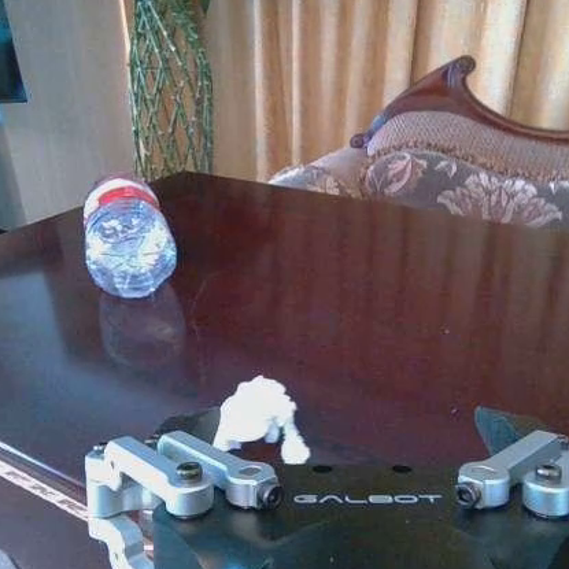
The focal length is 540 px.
Tell me if the bottle at (130, 240) would slide into a 5 cm opening without touching the sides.
no
If you measured straight from the bottle at (130, 240) to the scrap at (258, 412) with a ruler, what would you get?
approx. 20.3 cm
Tell me the distance from the viewpoint to the scrap at (258, 412).
approx. 26.0 cm
